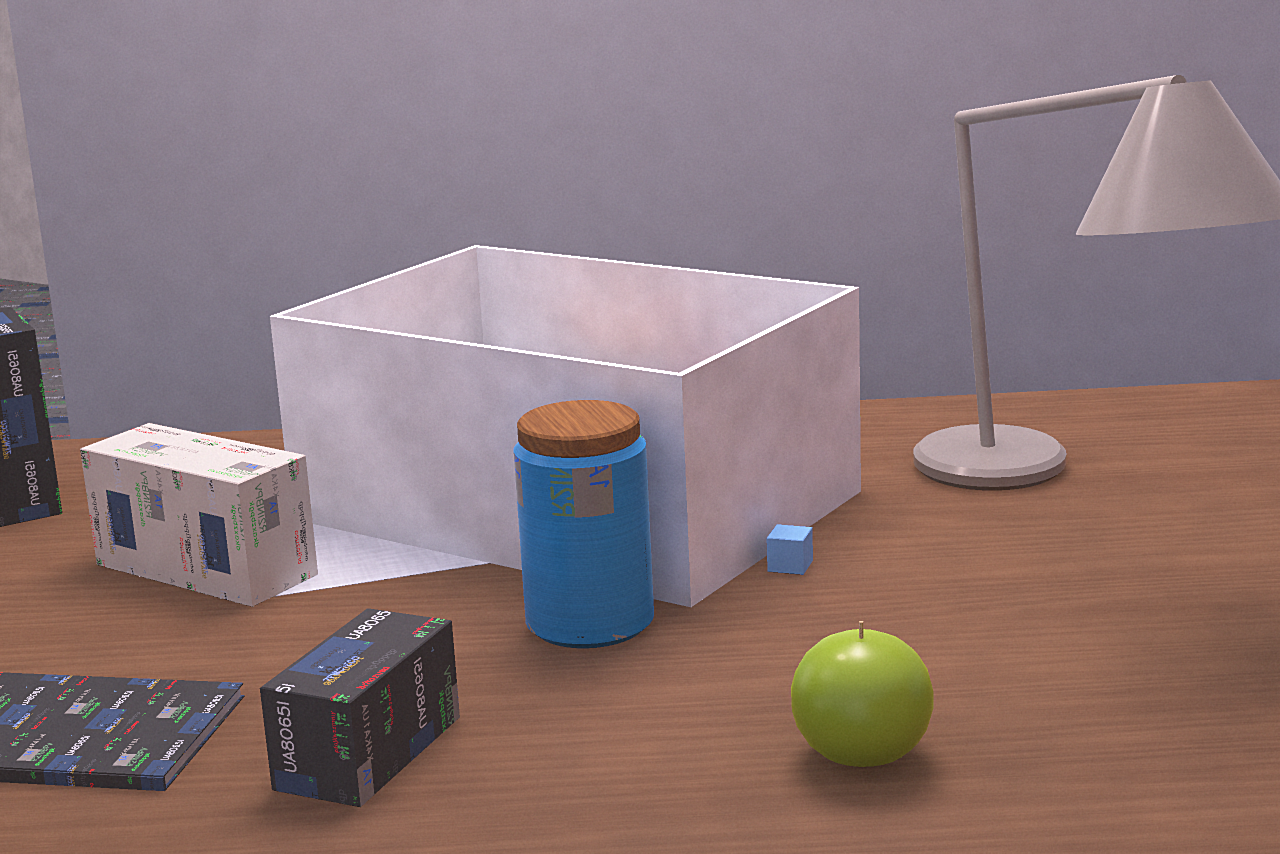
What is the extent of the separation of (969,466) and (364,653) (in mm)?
598

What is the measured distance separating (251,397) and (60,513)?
0.456 m

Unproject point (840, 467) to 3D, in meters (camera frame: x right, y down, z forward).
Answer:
(0.158, 0.032, 1.515)

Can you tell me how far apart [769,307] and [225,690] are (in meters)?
0.551

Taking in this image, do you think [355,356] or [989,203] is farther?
[989,203]

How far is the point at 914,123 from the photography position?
1.949 metres

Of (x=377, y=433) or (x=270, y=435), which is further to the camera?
(x=270, y=435)

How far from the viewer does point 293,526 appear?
4.616 feet

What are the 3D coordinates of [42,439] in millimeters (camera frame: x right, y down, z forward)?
(-487, 10, 1564)

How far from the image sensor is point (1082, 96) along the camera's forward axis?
134.9 centimetres

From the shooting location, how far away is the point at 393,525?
1.489m

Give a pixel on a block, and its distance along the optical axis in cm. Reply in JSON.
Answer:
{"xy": [789, 549], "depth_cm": 139.2}

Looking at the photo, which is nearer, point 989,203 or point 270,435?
point 270,435

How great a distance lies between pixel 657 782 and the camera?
3.654 ft

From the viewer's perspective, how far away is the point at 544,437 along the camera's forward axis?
124.9 cm

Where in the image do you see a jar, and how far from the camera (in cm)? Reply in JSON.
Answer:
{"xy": [584, 523], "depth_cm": 125.8}

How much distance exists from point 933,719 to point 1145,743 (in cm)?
12.6

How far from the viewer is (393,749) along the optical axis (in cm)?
112.9

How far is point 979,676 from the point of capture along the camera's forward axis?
4.019 feet
